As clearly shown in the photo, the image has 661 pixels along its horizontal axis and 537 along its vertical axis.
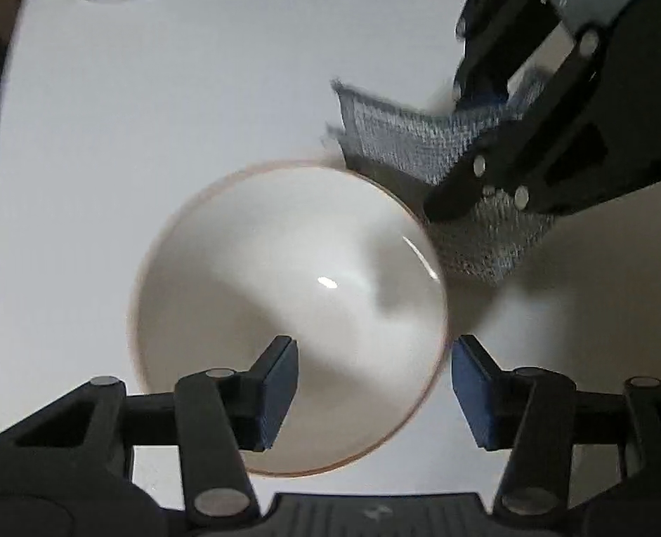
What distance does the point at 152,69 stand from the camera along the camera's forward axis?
1.068ft

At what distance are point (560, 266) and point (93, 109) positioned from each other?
0.997 ft

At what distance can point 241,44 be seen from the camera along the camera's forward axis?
321mm

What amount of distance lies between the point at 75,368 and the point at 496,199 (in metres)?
0.221

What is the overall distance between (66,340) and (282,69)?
0.663 feet

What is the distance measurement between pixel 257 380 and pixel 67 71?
343 mm

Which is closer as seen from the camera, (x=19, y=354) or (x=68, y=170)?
(x=19, y=354)

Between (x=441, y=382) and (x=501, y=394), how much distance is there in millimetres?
122

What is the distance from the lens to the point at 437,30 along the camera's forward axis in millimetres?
299

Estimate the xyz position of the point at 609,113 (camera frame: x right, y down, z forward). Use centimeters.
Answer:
(7.0, -3.9, 11.6)

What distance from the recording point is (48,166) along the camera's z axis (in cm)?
30.8

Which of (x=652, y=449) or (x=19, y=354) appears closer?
(x=652, y=449)

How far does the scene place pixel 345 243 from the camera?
7.82 inches

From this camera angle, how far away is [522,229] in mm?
191

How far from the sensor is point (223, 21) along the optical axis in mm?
334

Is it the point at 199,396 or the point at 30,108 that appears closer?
the point at 199,396

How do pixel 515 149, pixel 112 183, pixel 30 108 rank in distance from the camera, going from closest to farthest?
pixel 515 149 → pixel 112 183 → pixel 30 108

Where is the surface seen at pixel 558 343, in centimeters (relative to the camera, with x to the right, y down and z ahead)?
(10.1, 3.5, 21.8)

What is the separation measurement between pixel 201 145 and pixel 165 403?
0.727 feet

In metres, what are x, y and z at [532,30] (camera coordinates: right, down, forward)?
(0.069, -0.082, 0.159)

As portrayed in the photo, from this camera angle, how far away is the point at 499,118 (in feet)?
0.567

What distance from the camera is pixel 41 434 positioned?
76mm

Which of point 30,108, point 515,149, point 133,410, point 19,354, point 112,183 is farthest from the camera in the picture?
point 30,108
